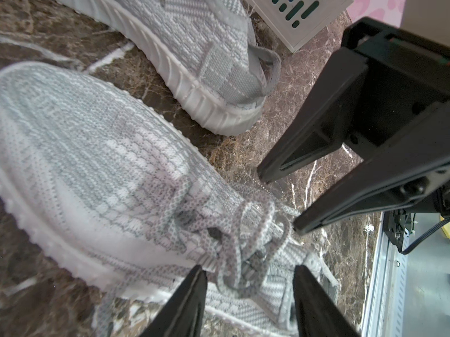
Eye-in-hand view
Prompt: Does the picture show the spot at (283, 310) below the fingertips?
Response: Yes.

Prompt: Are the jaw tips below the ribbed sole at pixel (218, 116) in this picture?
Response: Yes.

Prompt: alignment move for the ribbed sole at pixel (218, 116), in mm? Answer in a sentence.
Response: The in-plane displacement between the gripper axis and the ribbed sole at pixel (218, 116) amounts to 25 mm left and 55 mm up.

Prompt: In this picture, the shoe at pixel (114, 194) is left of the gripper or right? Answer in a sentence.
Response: To bring the tool in line with the shoe at pixel (114, 194), nudge it left.

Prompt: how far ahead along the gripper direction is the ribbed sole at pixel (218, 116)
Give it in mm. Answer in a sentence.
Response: The axial distance from the jaws to the ribbed sole at pixel (218, 116) is 87 mm.

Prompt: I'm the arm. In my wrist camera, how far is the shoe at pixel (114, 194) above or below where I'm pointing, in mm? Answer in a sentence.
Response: Measured in the wrist cam image, the shoe at pixel (114, 194)'s vertical distance from the end effector's aim line is 30 mm up.

